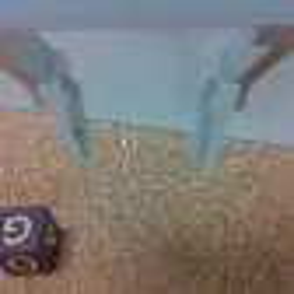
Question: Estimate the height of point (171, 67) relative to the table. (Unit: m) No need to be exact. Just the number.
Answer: 0.06

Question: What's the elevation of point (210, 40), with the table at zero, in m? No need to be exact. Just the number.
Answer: 0.09

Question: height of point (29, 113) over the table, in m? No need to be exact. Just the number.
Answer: 0.00

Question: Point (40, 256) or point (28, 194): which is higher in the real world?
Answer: point (40, 256)

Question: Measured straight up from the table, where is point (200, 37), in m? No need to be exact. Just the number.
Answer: 0.09

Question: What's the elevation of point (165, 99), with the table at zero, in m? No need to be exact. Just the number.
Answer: 0.03

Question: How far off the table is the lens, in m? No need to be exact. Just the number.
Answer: 0.25

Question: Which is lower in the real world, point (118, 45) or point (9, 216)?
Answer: point (9, 216)

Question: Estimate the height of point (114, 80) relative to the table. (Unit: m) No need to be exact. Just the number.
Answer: 0.05

